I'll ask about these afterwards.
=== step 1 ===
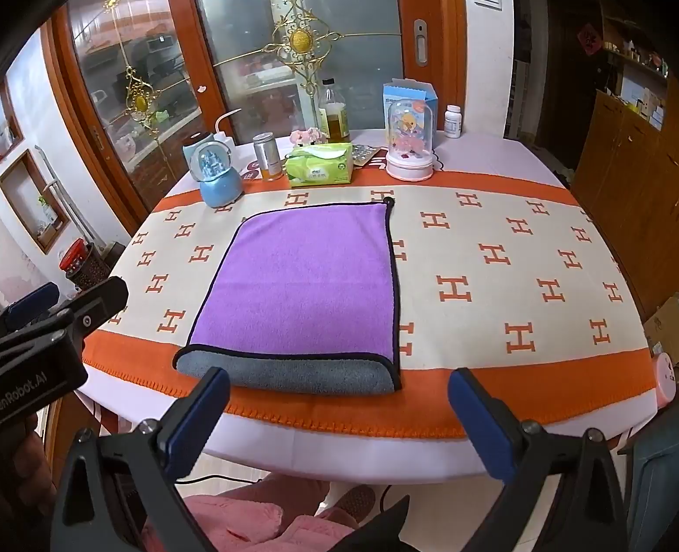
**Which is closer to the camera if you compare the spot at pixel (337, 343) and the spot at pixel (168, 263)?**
spot at pixel (337, 343)

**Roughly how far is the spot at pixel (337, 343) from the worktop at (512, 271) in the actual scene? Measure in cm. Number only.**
29.6

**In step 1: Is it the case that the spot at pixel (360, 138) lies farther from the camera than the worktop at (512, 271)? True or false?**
True.

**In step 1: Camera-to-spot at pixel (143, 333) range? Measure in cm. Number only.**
36.7

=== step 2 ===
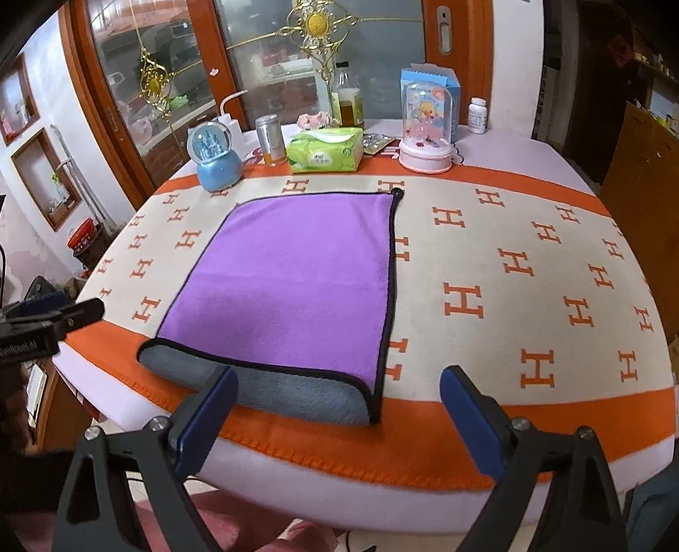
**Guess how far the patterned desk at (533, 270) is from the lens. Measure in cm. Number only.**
29.4

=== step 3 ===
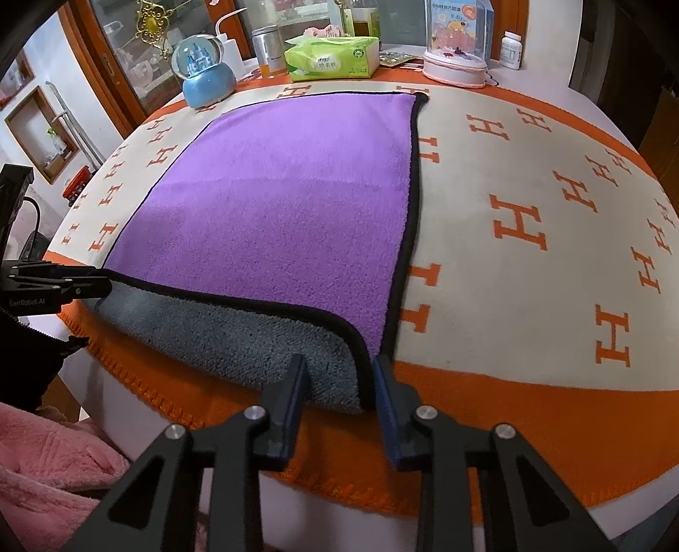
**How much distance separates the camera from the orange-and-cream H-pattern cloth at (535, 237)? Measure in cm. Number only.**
16.1

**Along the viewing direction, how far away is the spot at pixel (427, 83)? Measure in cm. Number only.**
31.2

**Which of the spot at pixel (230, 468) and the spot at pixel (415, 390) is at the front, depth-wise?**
spot at pixel (230, 468)

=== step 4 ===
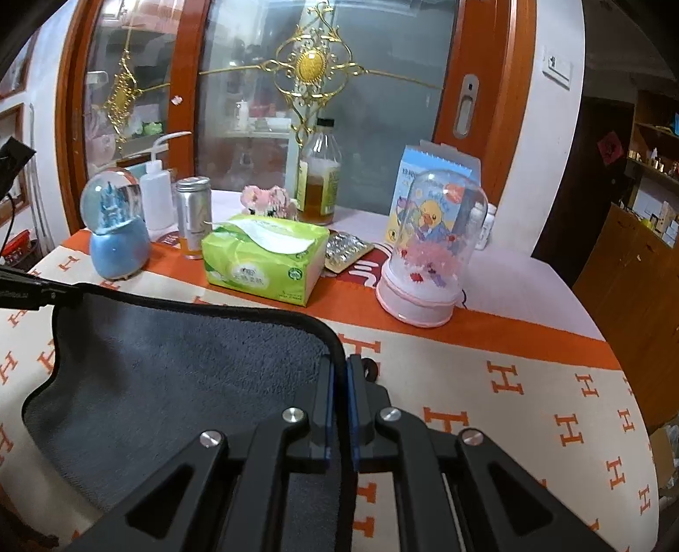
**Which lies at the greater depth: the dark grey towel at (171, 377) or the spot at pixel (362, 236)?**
spot at pixel (362, 236)

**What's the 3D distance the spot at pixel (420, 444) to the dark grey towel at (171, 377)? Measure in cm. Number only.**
20.3

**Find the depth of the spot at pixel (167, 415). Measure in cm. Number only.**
15.0

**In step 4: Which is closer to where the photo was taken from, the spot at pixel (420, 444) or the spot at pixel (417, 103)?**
spot at pixel (420, 444)

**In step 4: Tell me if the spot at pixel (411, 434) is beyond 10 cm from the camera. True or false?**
False.

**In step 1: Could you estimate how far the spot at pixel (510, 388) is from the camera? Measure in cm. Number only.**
25.1

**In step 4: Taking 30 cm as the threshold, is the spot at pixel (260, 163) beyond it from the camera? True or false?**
True.

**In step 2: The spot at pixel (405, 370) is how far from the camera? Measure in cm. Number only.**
24.1

